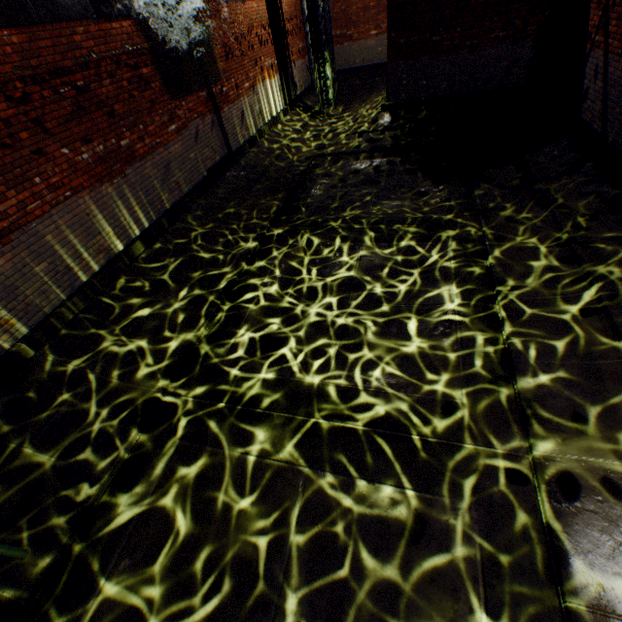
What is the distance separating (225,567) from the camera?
338 centimetres

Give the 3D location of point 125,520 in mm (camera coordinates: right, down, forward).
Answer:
(-2229, 2521, 3744)

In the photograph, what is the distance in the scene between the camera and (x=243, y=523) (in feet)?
12.0

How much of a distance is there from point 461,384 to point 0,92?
26.1 feet

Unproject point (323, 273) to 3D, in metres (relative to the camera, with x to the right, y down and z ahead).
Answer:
(0.27, -0.82, 6.80)

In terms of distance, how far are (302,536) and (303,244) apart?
5.84 m

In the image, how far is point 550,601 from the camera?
2.69 meters

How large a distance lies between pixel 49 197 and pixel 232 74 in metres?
7.96

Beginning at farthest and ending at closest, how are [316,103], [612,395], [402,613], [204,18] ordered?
[316,103]
[204,18]
[612,395]
[402,613]

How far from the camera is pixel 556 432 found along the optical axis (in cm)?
351

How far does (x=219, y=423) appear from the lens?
4430 millimetres

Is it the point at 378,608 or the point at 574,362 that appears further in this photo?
the point at 574,362

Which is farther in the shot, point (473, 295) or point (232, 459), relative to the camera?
point (473, 295)

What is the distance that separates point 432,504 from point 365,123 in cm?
1268

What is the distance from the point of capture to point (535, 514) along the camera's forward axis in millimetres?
3119

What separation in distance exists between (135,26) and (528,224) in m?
9.28

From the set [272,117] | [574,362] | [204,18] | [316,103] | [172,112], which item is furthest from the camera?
[316,103]

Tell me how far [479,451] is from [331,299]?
3503 millimetres

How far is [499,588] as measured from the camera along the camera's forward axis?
2807mm

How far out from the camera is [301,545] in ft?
11.1

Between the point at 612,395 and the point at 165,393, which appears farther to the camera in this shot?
the point at 165,393

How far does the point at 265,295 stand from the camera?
6461 millimetres

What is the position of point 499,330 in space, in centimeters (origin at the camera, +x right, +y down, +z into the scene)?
(288, 30, 476)
